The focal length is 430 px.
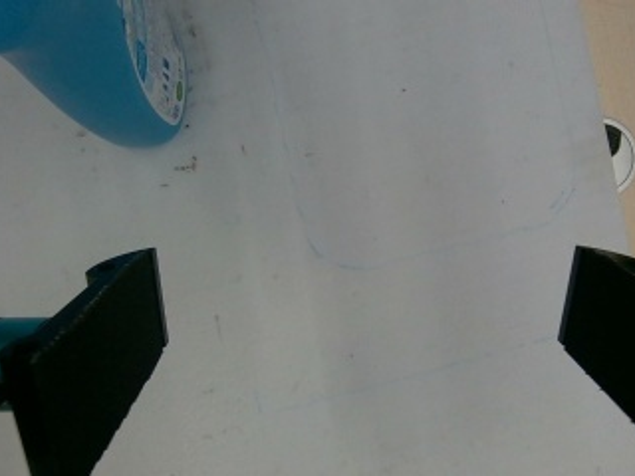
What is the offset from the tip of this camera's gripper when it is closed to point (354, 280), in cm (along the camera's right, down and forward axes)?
(1.4, 2.0, 15.3)

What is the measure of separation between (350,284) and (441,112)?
121mm

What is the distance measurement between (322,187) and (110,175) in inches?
4.97

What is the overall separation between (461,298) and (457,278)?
0.50 inches

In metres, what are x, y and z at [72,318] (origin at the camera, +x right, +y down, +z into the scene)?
(-0.039, 0.013, 0.068)

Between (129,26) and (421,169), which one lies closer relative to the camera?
(129,26)

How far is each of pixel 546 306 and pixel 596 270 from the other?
20.9cm

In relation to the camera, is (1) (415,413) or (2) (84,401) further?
(1) (415,413)

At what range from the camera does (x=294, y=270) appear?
262mm

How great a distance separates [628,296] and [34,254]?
282 millimetres

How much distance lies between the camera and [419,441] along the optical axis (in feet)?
0.88

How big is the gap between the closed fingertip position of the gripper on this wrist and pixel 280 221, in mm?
153

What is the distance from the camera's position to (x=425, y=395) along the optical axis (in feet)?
0.88

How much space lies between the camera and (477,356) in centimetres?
27.1

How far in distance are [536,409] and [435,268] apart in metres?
0.11

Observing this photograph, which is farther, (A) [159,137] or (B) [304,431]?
(B) [304,431]

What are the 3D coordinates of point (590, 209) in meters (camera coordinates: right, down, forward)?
(0.174, -0.018, 0.275)

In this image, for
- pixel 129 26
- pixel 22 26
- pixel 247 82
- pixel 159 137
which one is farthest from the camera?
pixel 247 82

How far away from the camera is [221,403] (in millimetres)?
260

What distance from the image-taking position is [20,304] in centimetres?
25.1

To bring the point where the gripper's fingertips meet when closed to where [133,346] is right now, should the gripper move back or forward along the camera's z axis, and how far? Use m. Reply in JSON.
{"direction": "back", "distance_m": 0.026}

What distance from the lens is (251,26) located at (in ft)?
0.85

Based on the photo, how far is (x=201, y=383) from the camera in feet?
0.85

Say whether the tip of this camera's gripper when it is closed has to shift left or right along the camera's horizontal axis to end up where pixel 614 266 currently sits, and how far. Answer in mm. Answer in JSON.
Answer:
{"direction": "right", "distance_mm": 49}

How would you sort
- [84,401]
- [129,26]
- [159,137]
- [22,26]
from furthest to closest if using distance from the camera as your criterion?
[159,137] → [129,26] → [22,26] → [84,401]

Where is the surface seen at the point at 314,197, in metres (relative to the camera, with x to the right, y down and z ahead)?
(-0.002, -0.025, 0.263)

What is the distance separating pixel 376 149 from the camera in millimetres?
265
